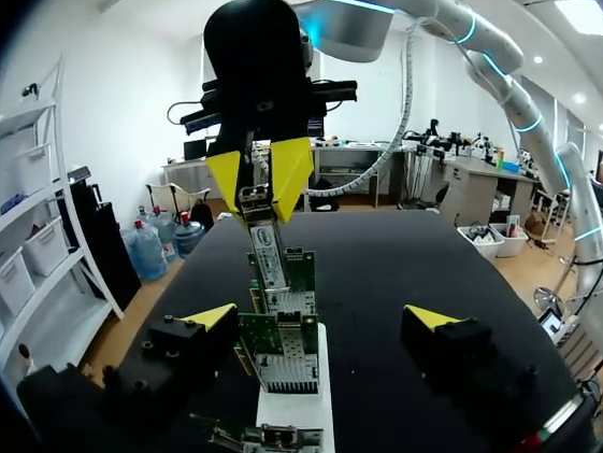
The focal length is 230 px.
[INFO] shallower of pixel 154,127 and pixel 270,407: pixel 270,407
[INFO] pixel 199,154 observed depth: 2.42 m
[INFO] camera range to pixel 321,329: 0.29 m
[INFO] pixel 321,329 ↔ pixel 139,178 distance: 2.45 m
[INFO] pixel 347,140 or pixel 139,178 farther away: pixel 347,140
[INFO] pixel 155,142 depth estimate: 2.10 m
